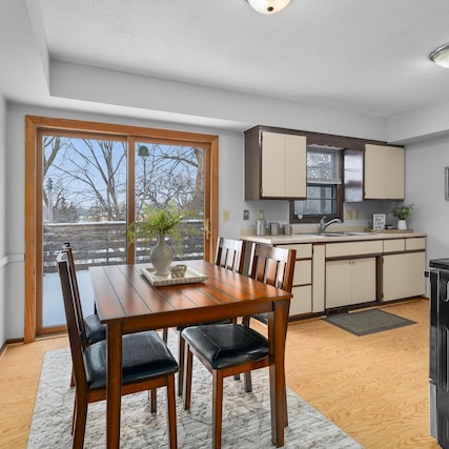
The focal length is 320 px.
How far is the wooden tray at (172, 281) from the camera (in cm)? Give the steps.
Edge pixels: (141, 275), (206, 276)
Real span ≈ 37.6 cm
Apparent span = √((206 − 141)² + (276 − 275)²) = 65 px
Depth = focal length × real span / apparent span = 320 × 37.6 / 65 = 185.1 cm
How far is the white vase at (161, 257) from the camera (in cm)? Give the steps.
Edge pixels: (165, 237), (154, 271)
Real span ≈ 21.5 cm
Apparent span = √((165 − 154)² + (271 − 237)²) = 36 px
Depth = focal length × real span / apparent span = 320 × 21.5 / 36 = 191.1 cm
